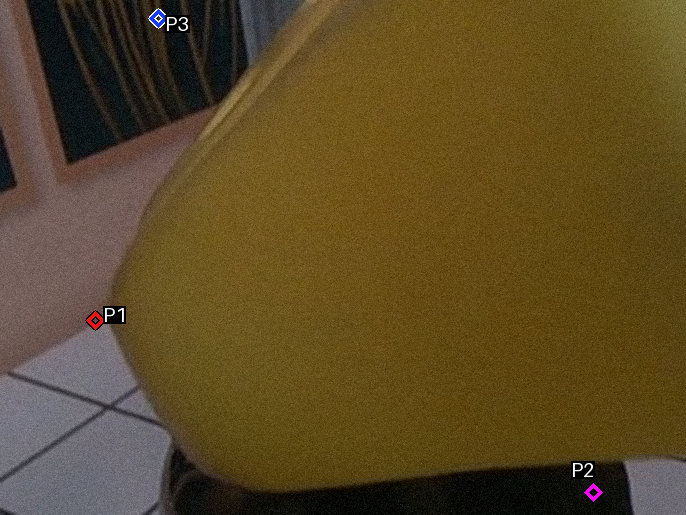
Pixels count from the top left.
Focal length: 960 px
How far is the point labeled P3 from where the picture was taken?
78.1 centimetres

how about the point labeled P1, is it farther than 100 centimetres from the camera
no

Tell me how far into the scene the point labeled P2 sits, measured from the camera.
8.6 centimetres

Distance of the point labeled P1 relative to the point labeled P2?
71.5 centimetres

